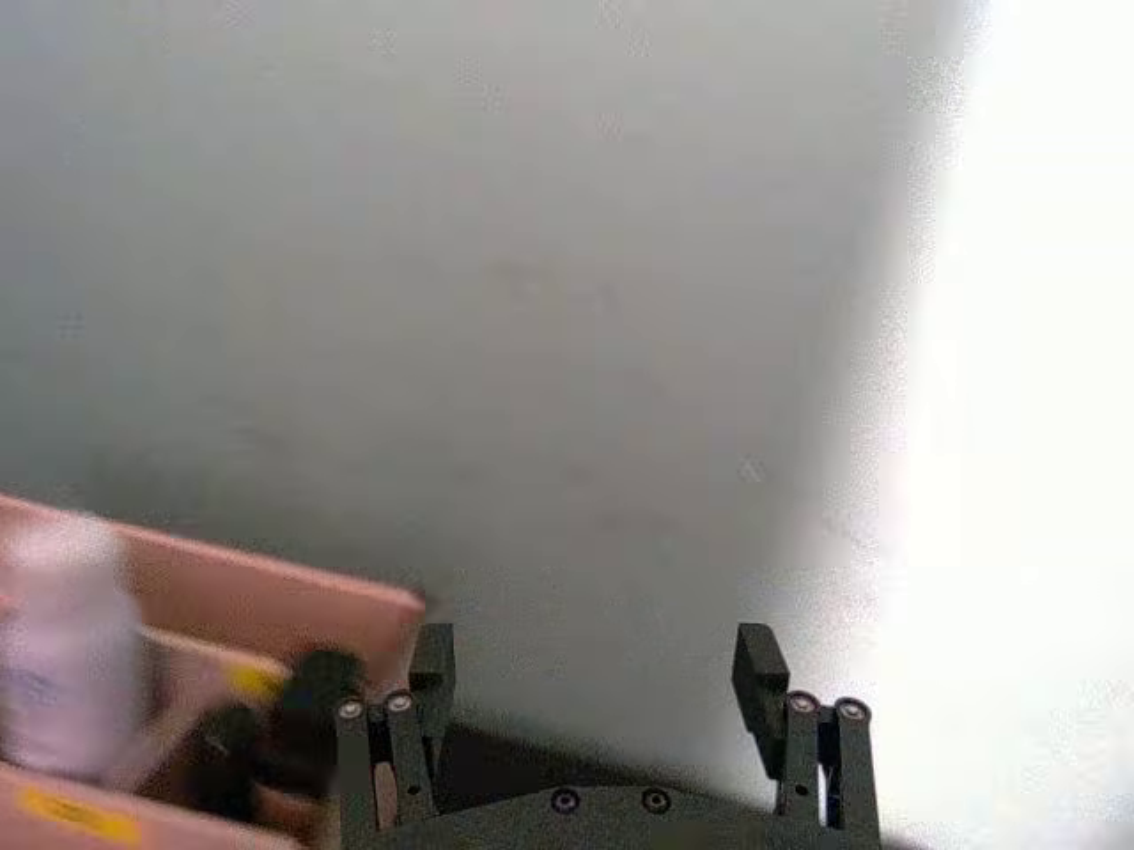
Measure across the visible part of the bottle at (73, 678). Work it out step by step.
True span ≈ 9.9 cm
Opposite edges: (73, 516), (73, 778)
Apparent span = 778 - 516 = 262 px
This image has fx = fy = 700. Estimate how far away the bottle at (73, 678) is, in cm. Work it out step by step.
Distance = focal length × true span / apparent span = 700 × 9.9 / 262 = 26.5 cm
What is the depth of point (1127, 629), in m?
0.365
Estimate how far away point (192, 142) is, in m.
0.359
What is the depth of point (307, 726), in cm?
24.6
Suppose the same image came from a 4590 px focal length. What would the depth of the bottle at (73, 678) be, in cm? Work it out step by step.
Distance = focal length × true span / apparent span = 4590 × 9.9 / 262 = 173.4 cm
